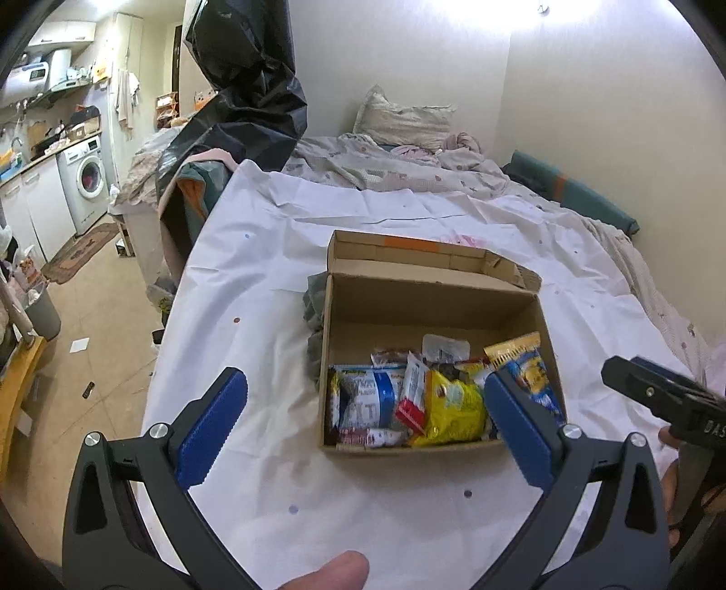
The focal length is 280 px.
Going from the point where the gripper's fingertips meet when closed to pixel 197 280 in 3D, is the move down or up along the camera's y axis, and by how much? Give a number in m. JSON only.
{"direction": "up", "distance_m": 0.052}

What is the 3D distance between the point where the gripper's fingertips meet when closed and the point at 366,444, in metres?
0.164

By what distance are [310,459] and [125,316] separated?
4.128ft

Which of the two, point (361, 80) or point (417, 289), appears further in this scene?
point (361, 80)

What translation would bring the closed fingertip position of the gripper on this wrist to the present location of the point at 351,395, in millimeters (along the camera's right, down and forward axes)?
(-14, 78, 155)

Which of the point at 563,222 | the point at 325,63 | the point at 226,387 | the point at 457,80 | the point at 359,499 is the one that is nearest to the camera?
the point at 226,387

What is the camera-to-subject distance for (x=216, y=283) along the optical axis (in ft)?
1.289

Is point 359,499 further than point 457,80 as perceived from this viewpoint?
No

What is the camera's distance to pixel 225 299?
399mm

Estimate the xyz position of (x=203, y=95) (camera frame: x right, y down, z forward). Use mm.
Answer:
(-814, -984, 973)

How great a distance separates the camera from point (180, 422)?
6.8 cm

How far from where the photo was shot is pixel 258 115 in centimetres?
64.8

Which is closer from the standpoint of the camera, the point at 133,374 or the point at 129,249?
the point at 133,374

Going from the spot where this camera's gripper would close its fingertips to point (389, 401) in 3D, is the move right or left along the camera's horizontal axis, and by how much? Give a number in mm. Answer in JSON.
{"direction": "right", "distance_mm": 25}

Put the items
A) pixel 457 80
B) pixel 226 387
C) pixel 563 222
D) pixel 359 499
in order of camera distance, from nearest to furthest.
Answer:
pixel 226 387
pixel 359 499
pixel 563 222
pixel 457 80

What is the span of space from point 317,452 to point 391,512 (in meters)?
0.106

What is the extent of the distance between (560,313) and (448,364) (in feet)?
1.034

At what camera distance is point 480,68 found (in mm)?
1268

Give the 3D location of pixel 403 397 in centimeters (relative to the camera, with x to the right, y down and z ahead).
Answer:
(3.9, 10.9, 27.1)

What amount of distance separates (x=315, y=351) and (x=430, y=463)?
0.688 feet

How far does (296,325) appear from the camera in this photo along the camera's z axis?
0.411m

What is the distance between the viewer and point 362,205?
2.580 ft

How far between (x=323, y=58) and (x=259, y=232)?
1.326 m

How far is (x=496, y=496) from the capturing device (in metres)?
0.236

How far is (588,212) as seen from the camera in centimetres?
92.1

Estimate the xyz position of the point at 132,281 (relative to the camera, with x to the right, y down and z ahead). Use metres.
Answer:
(-1.239, -0.050, 1.111)

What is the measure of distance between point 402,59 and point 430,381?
1714 millimetres
